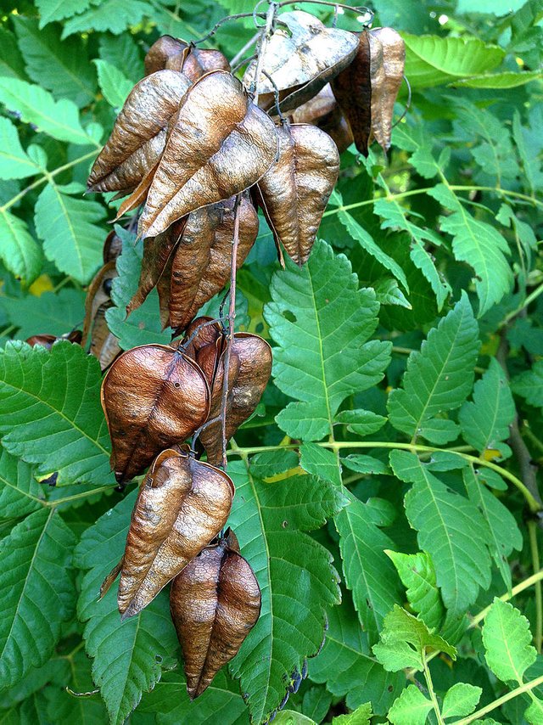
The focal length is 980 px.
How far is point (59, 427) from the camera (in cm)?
32.2
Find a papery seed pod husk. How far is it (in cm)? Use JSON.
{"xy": [214, 610], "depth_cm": 27.3}
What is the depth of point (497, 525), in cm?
35.2
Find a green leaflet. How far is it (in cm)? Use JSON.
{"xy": [321, 340], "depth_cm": 34.3}
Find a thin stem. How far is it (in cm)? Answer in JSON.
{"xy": [230, 331], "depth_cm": 27.9}
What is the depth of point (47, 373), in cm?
31.4
